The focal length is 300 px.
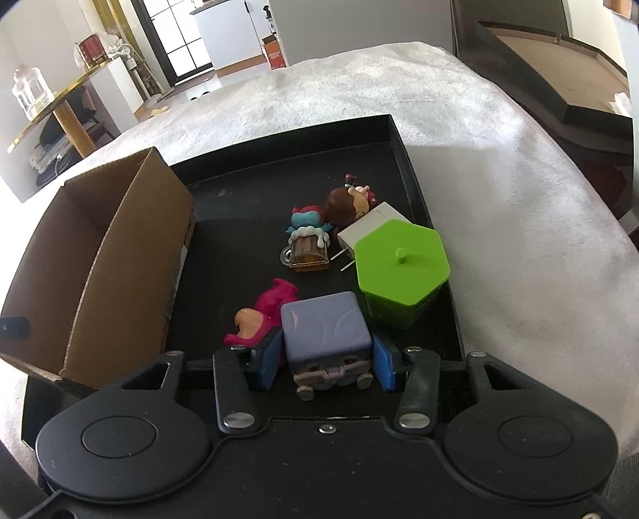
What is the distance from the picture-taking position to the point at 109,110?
1229 mm

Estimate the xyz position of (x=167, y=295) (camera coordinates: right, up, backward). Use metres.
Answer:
(-0.133, -0.026, -0.220)

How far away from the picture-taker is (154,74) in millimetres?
2279

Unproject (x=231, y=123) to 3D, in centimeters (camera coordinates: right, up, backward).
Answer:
(-16.0, 23.3, -43.7)

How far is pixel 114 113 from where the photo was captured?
1.29 meters

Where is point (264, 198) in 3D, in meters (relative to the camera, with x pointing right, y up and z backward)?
(-0.061, 0.063, -0.278)

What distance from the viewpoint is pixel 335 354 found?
0.12 m

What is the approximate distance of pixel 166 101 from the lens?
2.25 m

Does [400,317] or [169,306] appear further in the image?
[169,306]

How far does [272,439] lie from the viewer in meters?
0.05

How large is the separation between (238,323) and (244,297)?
4.5 cm

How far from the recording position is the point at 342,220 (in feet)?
0.72

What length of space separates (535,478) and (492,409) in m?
0.02

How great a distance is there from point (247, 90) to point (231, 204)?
0.39 metres

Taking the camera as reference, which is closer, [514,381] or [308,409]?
[514,381]

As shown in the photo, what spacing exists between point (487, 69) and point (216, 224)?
0.59 m

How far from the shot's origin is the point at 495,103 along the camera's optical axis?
30.2 cm

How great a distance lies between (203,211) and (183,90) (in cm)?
287.2

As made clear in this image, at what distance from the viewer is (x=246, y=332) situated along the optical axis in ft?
0.56

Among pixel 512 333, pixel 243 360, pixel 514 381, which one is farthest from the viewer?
pixel 512 333

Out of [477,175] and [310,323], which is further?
[477,175]

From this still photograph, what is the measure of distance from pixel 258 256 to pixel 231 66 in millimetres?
2716

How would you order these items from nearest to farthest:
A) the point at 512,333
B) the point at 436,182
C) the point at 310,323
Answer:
the point at 310,323 → the point at 512,333 → the point at 436,182
